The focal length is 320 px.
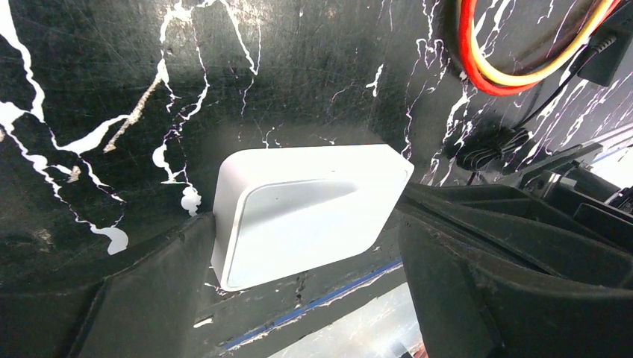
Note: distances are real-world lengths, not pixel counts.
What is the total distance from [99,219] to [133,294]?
0.187 ft

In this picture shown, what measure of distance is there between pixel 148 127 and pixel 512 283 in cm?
11.6

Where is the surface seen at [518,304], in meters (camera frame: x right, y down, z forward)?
(0.042, 0.025, 0.064)

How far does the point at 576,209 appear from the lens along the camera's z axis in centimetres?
16.8

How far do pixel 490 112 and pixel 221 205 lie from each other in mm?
203

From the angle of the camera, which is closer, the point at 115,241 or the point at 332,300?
the point at 115,241

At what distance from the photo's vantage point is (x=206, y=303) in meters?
0.197

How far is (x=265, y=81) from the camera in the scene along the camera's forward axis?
12.4 centimetres

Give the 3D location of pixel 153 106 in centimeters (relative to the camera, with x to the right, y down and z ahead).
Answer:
(-5.3, -2.5, 10.7)

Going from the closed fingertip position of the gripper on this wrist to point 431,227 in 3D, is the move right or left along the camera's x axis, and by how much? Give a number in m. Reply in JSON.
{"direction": "right", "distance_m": 0.047}

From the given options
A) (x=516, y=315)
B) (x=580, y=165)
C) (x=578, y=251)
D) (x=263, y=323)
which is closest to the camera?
(x=516, y=315)

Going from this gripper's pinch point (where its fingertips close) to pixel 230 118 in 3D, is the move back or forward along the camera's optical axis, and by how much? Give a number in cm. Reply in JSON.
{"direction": "back", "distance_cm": 2.4}

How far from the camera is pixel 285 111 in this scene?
0.450 ft

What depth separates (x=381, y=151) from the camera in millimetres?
177

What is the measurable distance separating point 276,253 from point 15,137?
106 millimetres

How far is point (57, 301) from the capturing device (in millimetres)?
56

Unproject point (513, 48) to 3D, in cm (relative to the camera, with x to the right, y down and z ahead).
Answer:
(12.6, -8.3, 19.8)

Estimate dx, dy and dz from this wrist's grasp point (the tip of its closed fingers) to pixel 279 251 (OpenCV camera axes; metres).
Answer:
(-0.013, 0.016, 0.007)

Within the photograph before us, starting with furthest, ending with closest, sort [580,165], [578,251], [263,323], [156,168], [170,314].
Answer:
[580,165] > [263,323] > [578,251] > [156,168] > [170,314]

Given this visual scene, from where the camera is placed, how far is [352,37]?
0.434 feet

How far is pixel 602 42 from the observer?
0.764ft

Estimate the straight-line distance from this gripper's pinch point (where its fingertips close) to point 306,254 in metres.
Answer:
0.031

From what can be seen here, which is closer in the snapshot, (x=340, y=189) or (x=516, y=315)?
(x=516, y=315)

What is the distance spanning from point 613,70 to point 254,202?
29.7cm

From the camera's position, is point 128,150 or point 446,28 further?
point 446,28

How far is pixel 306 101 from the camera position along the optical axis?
14.0cm

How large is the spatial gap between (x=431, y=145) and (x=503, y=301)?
0.530 feet
